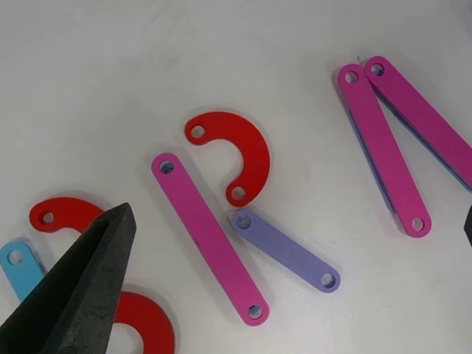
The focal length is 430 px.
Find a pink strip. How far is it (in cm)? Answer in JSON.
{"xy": [193, 212], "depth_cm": 28.5}
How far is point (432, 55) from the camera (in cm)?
31.4
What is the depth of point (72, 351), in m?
0.082
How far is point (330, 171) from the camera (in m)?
0.304
